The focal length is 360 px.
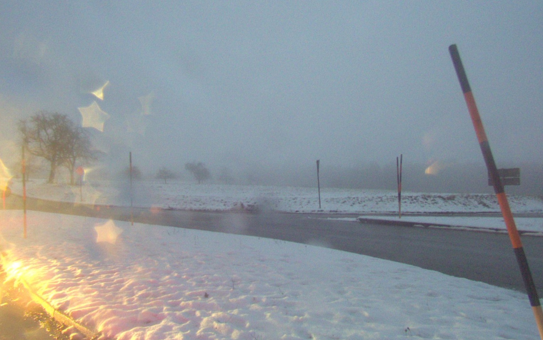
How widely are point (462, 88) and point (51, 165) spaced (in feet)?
176

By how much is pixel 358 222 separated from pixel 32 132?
44563 mm

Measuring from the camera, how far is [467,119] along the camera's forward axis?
7.55 ft

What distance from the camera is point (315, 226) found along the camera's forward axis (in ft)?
39.5

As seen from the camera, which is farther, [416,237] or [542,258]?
[416,237]

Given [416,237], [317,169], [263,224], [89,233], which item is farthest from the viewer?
[317,169]

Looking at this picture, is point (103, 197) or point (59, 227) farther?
point (103, 197)

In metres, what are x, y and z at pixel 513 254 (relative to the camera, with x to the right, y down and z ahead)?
(4.92, 1.68, 7.38)

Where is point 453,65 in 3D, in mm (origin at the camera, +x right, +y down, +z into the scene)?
(1125, -630, 2277)

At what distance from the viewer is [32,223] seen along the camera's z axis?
11617 millimetres

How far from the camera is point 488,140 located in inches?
88.7

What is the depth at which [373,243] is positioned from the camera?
861 cm

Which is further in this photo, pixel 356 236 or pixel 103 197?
pixel 103 197

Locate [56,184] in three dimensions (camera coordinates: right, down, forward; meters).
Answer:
(-28.57, 1.88, 46.05)

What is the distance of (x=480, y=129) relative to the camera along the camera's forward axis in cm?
226

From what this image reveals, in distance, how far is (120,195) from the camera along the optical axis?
2896cm

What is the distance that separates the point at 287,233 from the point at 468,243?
4.54 metres

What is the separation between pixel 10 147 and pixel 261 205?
39.7 m

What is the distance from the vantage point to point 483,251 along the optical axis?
795 centimetres

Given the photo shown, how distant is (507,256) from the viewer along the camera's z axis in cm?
746

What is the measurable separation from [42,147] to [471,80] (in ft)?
149

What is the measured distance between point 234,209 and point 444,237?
12297 millimetres

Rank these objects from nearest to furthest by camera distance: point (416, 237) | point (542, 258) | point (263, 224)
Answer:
point (542, 258), point (416, 237), point (263, 224)
